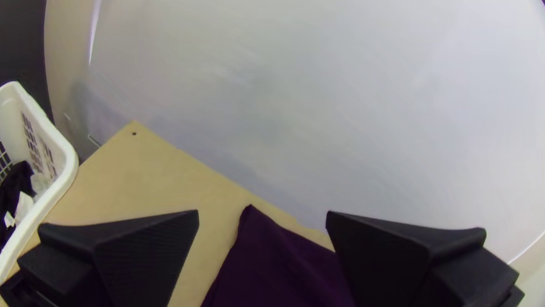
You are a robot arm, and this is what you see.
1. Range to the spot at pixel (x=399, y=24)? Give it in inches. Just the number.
9.8
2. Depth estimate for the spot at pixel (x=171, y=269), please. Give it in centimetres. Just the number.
7.3
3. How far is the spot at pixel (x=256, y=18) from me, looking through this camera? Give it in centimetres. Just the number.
30.8
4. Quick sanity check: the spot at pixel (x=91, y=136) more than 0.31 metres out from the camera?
yes
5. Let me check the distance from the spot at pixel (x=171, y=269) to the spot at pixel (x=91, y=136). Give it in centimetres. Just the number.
85.9
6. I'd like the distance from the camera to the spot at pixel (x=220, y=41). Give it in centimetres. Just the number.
34.4
